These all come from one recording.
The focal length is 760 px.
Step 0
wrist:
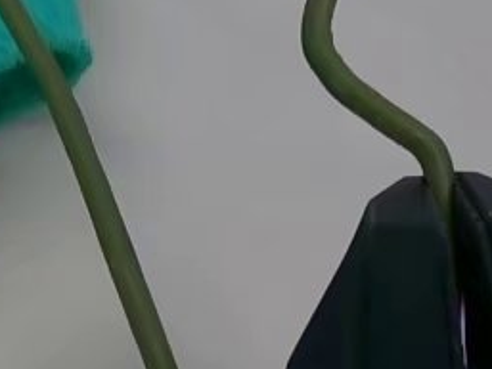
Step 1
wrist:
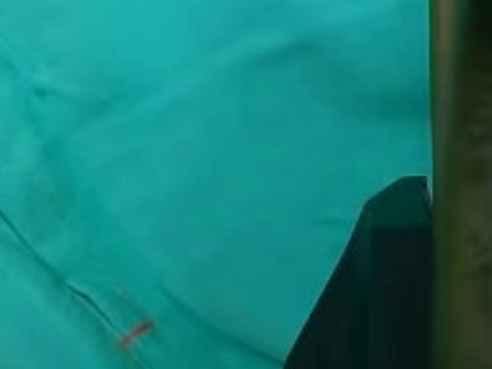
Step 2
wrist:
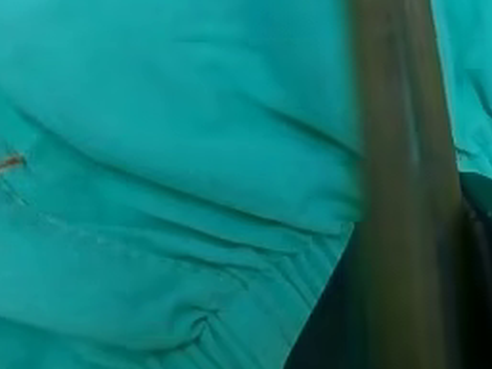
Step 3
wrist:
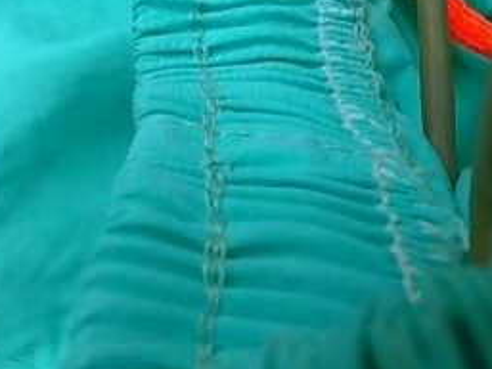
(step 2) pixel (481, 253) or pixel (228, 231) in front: Pixel (481, 253)
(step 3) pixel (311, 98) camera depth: 3.5 inches
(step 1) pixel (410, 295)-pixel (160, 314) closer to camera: Pixel (410, 295)
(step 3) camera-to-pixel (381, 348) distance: 2.7 inches
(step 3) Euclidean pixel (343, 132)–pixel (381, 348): 1.0 inches
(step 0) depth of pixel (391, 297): 2.7 inches
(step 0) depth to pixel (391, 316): 2.7 inches
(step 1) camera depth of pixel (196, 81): 5.0 inches
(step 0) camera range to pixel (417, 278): 2.8 inches
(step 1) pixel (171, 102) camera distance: 5.0 inches
